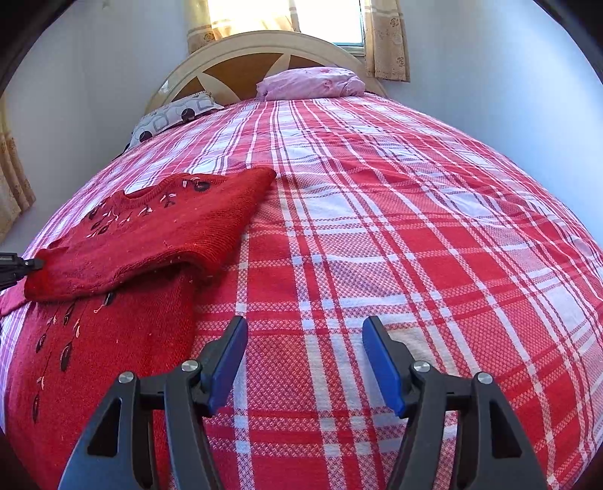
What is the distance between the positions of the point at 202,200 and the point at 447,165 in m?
0.35

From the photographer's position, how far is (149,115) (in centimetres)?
95.8

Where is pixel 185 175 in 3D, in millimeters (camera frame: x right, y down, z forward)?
(-183, -130, 310)

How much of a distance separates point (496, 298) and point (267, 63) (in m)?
1.74

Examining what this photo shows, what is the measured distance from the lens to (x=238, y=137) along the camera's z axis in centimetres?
49.0

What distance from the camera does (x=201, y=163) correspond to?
14.88 inches

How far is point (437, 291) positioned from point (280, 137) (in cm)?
43.5

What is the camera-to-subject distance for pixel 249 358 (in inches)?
4.47

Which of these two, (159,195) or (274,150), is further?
(274,150)

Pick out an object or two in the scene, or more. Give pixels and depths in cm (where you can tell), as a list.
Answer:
- headboard (241, 60)
- sweater (150, 241): 17.8 cm
- pink pillow (312, 83): 93.6 cm
- patterned grey pillow (173, 113): 96.3 cm
- plaid bedspread (414, 226): 18.7 cm

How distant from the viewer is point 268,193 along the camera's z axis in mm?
260

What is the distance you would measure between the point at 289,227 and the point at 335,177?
11.5cm

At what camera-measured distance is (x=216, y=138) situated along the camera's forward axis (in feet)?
1.76

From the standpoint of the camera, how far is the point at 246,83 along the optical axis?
1230 mm

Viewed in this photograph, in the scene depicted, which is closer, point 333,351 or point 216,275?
point 333,351

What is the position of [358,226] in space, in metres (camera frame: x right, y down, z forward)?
(0.047, -0.028, 0.193)

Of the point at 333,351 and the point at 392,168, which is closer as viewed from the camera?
the point at 333,351

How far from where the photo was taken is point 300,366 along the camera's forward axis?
109 millimetres
